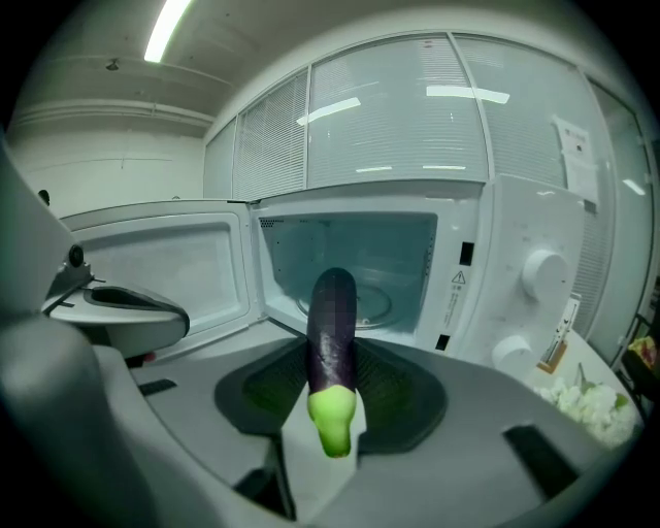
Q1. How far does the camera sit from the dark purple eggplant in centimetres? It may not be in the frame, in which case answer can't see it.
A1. The dark purple eggplant sits about 10.7 centimeters away.

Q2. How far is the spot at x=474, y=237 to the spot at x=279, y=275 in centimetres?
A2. Looks like 34.3 centimeters.

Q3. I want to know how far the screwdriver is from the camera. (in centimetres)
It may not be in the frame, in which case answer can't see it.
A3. can't see it

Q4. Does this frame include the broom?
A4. No.

